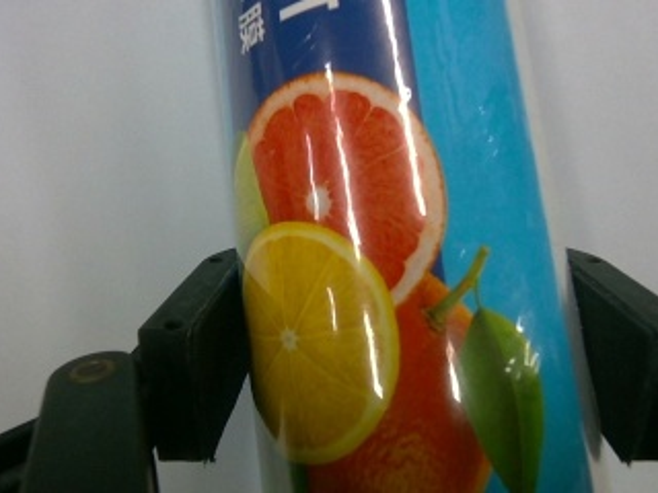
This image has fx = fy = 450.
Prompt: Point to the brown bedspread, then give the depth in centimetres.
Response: I can't tell, because I don't see any brown bedspread.

Prompt: Depth estimate for pixel <309, 432>, please.
Response: 6.7 cm, roughly.

